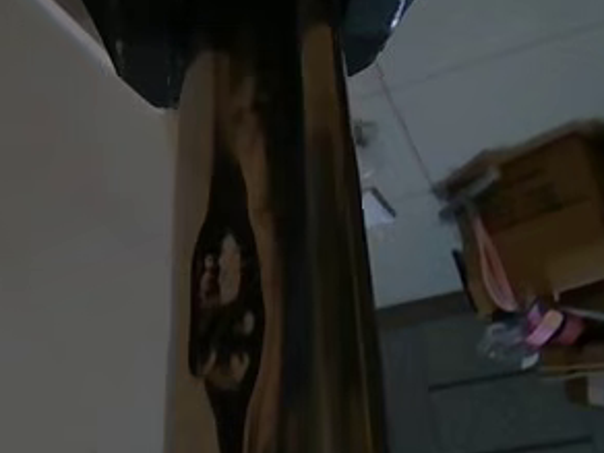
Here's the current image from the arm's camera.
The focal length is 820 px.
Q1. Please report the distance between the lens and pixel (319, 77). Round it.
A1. 7cm

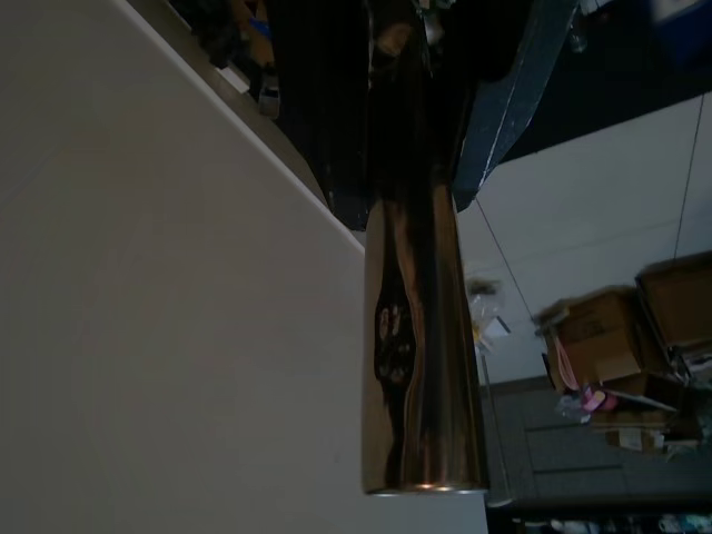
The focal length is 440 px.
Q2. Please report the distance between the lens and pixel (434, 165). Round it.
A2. 7cm

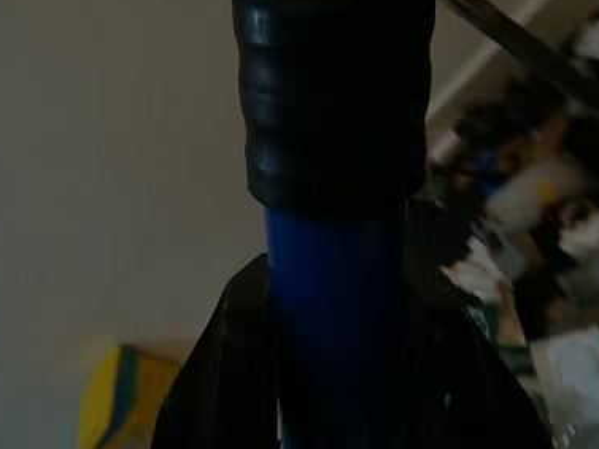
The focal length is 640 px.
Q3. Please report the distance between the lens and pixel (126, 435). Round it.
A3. 117cm

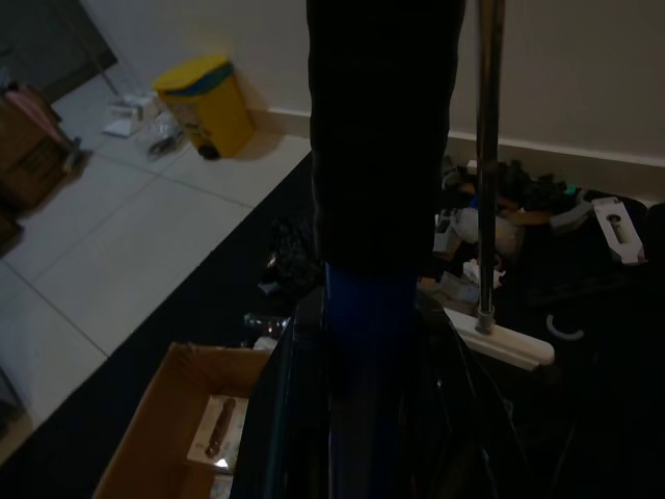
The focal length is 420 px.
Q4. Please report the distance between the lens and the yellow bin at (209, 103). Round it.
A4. 112cm

